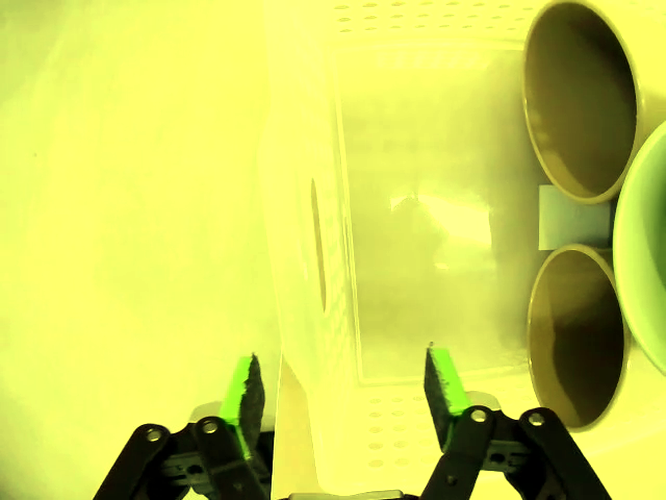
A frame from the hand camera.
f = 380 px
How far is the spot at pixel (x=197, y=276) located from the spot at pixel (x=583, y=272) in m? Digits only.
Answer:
0.330
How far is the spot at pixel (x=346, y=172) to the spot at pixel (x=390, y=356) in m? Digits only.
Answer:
0.120
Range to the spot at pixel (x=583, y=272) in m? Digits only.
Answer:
0.190
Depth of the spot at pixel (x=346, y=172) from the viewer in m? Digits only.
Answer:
0.215
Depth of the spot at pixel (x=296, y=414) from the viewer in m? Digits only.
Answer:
0.227
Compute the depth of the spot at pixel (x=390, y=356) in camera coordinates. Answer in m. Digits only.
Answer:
0.237
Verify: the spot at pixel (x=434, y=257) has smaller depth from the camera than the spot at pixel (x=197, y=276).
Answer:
Yes
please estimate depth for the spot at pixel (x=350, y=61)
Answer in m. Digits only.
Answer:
0.207
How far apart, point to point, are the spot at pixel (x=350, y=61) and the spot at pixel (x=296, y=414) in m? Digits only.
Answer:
0.222
